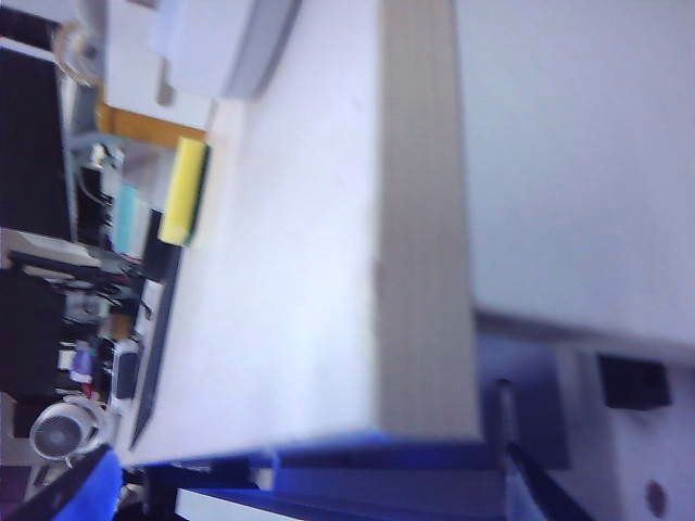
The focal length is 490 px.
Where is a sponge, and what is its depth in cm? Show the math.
Location: (191, 152)
Edges: (172, 243), (196, 140)
Apparent size = sqrt((196 - 172)^2 + (243 - 140)^2) = 106 px
Actual size: about 11.2 cm
Distance = focal length * actual size / apparent size = 490 * 11.2 / 106 = 51.8 cm
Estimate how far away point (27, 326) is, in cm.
164.8
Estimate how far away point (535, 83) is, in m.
0.117
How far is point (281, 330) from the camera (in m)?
0.151
